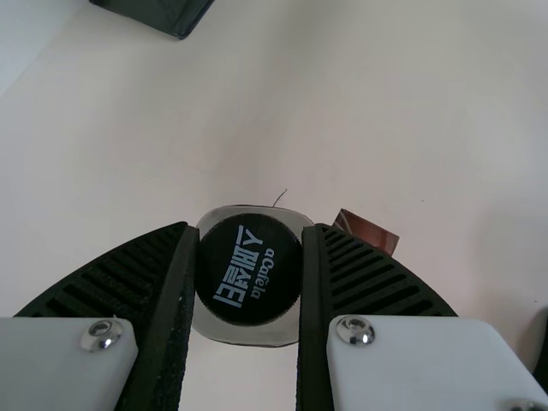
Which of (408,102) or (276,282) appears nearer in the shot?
(276,282)

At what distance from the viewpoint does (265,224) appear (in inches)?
4.51

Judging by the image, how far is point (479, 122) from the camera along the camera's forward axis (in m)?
0.340

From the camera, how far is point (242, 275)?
0.362 ft

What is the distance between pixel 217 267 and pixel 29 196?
0.306 meters

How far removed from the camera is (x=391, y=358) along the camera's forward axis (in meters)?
0.062

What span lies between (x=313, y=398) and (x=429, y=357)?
2.3cm

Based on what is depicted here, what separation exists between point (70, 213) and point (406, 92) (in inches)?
14.15

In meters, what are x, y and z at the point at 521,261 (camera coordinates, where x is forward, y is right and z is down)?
(0.299, 0.224, 0.055)

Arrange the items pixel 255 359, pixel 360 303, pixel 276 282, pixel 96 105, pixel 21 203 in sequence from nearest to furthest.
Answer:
1. pixel 360 303
2. pixel 276 282
3. pixel 255 359
4. pixel 21 203
5. pixel 96 105

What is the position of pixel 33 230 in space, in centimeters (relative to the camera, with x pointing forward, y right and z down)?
(31.3, -22.8, 2.9)

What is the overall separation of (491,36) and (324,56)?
0.624 feet

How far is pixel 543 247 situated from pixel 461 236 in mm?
73

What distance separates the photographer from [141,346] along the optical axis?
0.071 m

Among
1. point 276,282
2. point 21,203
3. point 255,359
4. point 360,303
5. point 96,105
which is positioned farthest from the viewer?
point 96,105

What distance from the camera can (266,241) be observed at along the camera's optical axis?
11.3cm

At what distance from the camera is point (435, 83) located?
0.354 m

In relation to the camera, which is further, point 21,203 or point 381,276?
point 21,203

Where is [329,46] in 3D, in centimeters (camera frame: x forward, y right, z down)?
(37.0, 6.1, -17.1)

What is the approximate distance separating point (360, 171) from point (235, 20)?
0.228 metres

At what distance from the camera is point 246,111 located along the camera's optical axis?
347 mm

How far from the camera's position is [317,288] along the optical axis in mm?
90
